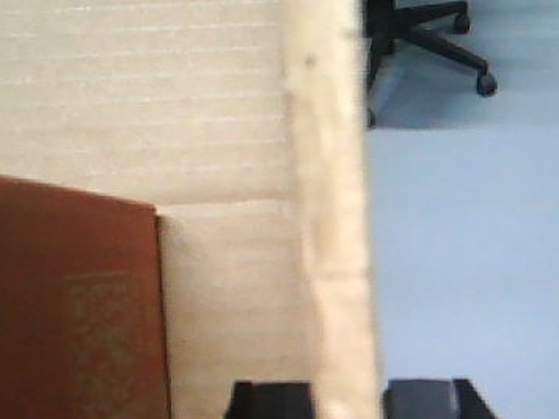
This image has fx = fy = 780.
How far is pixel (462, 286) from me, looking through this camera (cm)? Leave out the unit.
163.8
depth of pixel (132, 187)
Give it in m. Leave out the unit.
0.272
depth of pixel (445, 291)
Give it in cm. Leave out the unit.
164.0
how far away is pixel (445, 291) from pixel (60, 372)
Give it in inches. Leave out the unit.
59.1
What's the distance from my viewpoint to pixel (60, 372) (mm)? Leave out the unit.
203
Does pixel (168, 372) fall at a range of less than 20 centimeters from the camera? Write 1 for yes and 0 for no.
0
